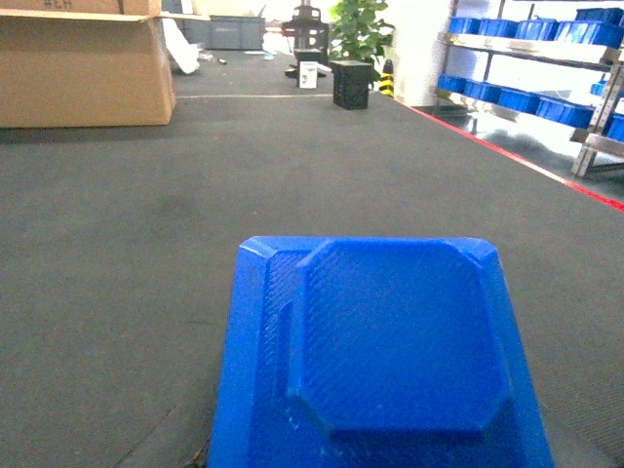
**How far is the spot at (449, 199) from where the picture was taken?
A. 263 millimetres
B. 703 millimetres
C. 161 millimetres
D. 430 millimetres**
B

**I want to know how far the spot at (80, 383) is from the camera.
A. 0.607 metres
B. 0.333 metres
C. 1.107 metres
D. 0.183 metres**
B

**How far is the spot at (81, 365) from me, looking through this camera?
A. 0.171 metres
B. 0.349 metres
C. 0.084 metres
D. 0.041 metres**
B

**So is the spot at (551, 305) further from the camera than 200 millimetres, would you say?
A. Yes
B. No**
A

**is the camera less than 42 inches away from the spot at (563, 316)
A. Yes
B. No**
A

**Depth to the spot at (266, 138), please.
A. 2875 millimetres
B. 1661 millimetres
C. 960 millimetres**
C

